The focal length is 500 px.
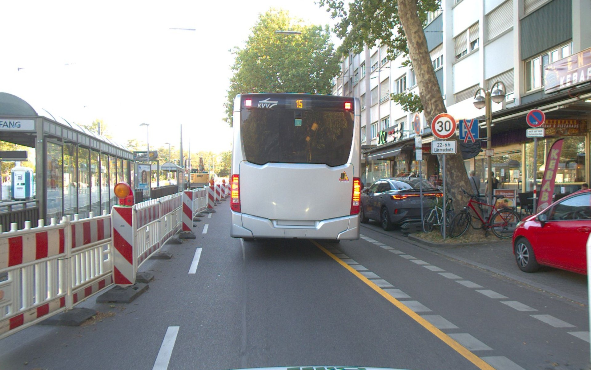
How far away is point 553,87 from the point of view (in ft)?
46.5

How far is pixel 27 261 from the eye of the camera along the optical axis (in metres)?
4.71

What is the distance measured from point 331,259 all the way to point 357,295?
3107 millimetres

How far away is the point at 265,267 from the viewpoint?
349 inches

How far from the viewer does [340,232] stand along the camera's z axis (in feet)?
30.3

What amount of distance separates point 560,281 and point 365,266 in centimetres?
317

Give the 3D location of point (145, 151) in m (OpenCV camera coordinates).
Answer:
(-10.76, -2.00, 34.60)

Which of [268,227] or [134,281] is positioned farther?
[268,227]

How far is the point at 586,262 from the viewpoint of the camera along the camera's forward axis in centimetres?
720

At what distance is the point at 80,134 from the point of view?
43.8ft

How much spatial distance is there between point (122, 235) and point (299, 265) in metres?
3.68

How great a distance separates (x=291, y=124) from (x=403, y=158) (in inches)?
1035

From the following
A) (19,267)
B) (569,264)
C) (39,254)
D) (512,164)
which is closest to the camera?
(19,267)

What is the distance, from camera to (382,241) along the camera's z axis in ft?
42.6

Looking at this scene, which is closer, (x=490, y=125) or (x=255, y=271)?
(x=255, y=271)

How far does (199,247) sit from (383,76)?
31.4 m

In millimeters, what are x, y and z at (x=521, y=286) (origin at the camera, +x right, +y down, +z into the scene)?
(3354, 1508, 7520)

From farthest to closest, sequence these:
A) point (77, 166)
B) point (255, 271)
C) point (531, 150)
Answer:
point (531, 150), point (77, 166), point (255, 271)

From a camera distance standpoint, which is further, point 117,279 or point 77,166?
point 77,166

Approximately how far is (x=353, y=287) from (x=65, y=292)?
3888 mm

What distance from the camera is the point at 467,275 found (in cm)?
848

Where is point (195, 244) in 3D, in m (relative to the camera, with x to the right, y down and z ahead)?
(-2.49, 1.41, 11.84)

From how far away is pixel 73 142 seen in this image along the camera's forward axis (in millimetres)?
13121
